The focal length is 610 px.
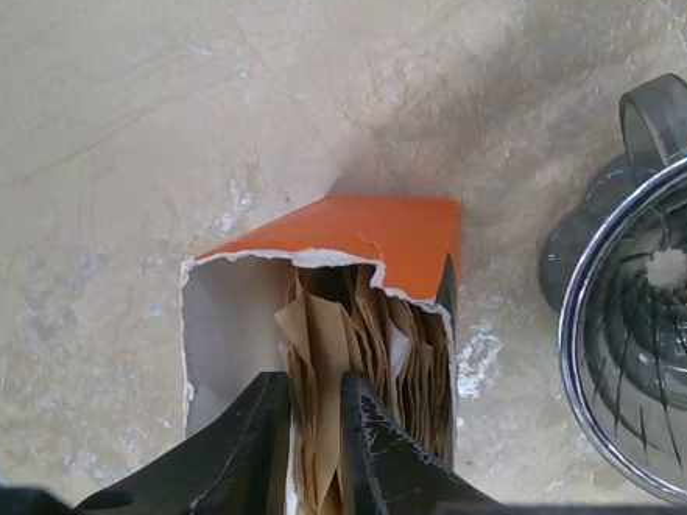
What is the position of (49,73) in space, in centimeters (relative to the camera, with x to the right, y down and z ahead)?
(-12.7, -7.9, 26.3)

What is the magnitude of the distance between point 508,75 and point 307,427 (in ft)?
0.506

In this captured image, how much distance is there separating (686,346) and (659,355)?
14 mm

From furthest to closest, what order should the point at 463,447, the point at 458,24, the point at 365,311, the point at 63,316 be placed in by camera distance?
the point at 63,316
the point at 463,447
the point at 458,24
the point at 365,311

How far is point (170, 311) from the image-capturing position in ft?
0.902

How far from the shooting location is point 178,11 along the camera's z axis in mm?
247

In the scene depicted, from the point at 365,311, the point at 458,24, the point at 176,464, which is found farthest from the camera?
the point at 458,24

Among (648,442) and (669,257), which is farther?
(669,257)

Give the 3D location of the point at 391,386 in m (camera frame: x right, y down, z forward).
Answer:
(0.011, 0.031, 0.143)

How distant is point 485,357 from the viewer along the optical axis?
0.252 meters

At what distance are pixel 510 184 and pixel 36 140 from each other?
0.674 ft

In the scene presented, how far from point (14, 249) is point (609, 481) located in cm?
28.8

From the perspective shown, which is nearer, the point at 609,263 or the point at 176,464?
the point at 176,464

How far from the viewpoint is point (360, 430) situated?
10.0 cm

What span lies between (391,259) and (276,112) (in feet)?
0.429

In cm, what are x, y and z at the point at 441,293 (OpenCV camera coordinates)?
(2.1, 0.8, 12.9)

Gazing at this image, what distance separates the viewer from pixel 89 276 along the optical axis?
0.915 ft

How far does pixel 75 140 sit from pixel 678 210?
23.7cm

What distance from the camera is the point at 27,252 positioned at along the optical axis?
283mm

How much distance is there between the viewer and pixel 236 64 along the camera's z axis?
0.247 meters

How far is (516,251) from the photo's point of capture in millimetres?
241

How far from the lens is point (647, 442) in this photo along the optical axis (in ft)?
0.576

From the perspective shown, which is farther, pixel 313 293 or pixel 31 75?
pixel 31 75
